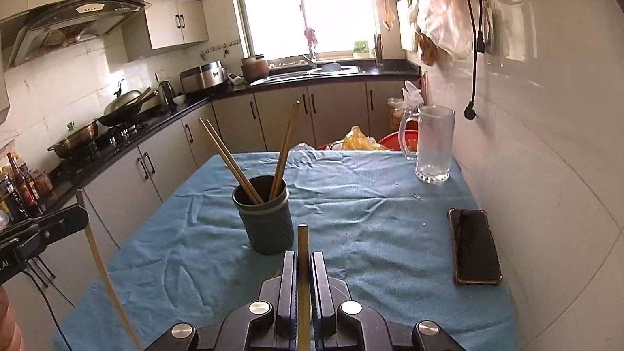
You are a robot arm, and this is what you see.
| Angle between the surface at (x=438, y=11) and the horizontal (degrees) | 85 |
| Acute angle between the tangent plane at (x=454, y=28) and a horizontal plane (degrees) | 77 |
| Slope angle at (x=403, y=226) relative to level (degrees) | 0 |
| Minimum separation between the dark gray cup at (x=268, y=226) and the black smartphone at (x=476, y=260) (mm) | 248 |
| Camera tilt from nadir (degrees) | 60 |
